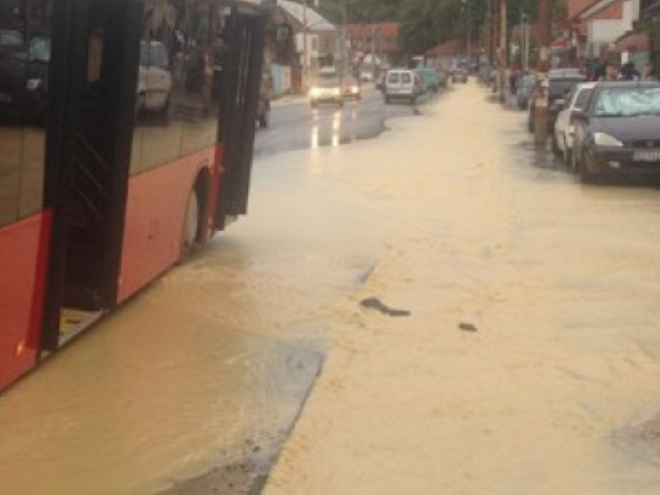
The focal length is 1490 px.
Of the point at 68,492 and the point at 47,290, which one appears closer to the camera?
the point at 68,492

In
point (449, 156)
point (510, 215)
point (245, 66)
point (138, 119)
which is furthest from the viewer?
point (449, 156)

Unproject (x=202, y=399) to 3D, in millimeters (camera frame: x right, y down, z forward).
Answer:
(-728, 870, 8486)

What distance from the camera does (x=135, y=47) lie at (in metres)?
10.1

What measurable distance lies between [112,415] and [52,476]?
1207 mm

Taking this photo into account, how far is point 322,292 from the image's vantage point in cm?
1231

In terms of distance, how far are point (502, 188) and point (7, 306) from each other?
1570cm

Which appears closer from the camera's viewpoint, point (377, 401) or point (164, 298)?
point (377, 401)

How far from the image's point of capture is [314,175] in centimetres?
2439

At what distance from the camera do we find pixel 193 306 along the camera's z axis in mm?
11487

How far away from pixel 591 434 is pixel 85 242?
4093mm

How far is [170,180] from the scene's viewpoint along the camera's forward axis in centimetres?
1221

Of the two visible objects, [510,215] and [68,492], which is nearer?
[68,492]

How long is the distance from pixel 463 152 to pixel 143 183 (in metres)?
21.1

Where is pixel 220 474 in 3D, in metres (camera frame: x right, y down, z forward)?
(-0.52, 1.07, 6.99)

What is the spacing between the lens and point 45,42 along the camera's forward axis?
7.92m

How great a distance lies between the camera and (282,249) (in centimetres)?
1493

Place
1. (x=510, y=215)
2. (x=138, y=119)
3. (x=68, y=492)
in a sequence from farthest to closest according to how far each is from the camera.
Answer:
1. (x=510, y=215)
2. (x=138, y=119)
3. (x=68, y=492)

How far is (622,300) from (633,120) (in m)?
11.7

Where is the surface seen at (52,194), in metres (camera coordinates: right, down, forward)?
(-1.55, -0.30, 8.25)

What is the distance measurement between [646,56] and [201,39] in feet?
162

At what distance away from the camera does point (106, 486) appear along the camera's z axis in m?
6.74

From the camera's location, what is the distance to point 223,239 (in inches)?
610
